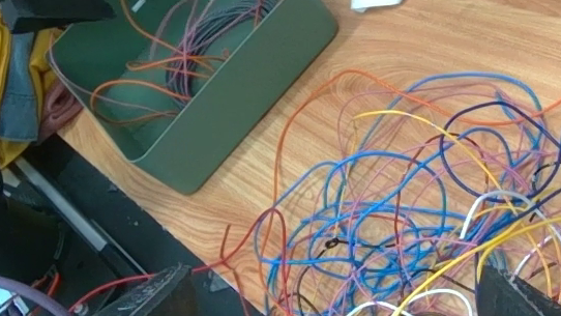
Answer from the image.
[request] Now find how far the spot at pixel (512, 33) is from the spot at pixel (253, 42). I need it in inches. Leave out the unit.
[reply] 6.9
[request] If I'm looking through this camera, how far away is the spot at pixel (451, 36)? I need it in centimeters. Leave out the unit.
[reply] 45.4
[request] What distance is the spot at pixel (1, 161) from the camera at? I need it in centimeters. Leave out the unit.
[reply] 65.4
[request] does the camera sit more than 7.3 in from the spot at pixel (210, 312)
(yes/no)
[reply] yes
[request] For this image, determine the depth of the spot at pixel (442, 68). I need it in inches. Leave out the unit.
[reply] 17.5
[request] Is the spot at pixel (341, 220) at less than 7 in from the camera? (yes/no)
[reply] no
